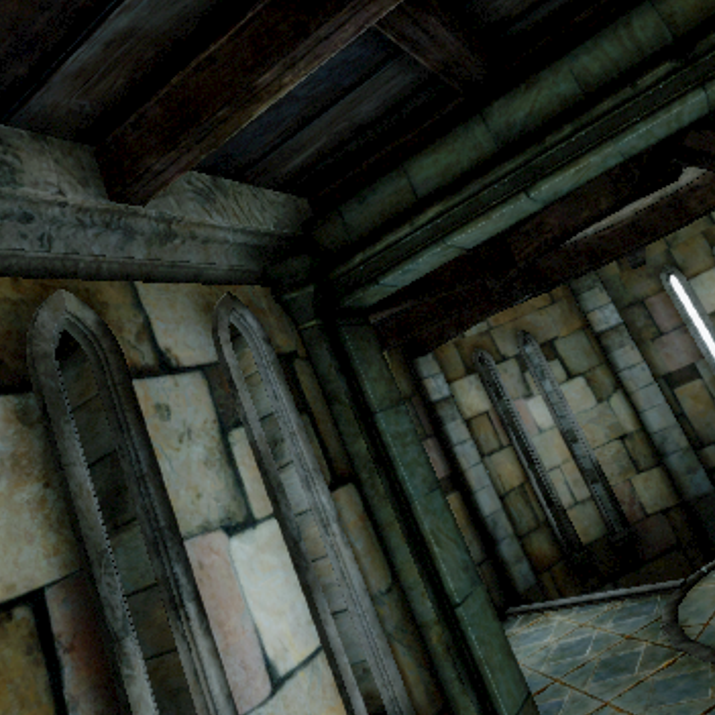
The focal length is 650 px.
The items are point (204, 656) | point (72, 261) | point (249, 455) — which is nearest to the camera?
point (204, 656)

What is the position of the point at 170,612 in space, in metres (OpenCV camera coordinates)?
(-0.66, 0.88, 2.43)

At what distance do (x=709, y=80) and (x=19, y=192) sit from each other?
119 inches

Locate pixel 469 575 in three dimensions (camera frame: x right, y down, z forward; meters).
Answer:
(0.65, 1.23, 3.97)

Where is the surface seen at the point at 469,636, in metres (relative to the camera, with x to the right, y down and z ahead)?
(0.60, 1.47, 3.74)

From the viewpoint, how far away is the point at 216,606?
2.60m

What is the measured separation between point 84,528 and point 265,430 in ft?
4.05

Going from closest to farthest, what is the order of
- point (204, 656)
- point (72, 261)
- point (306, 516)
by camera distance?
point (204, 656), point (72, 261), point (306, 516)

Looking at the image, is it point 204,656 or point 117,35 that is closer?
point 117,35

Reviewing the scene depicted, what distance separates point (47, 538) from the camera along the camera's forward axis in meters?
2.17

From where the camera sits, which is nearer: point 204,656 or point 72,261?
point 204,656

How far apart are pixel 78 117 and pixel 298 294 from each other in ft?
5.13

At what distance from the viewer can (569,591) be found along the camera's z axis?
34.6ft

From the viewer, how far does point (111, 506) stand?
2534 mm

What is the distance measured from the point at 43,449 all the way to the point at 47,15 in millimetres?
1443

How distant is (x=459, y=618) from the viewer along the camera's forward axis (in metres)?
3.76

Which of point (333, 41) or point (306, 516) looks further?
point (306, 516)

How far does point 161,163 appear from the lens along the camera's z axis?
259 centimetres

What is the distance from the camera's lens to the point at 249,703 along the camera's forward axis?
255 cm

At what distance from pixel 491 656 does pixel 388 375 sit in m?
1.64

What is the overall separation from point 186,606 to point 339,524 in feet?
3.34

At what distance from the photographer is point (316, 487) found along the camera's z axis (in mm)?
3297

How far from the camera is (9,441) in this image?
2.18 meters
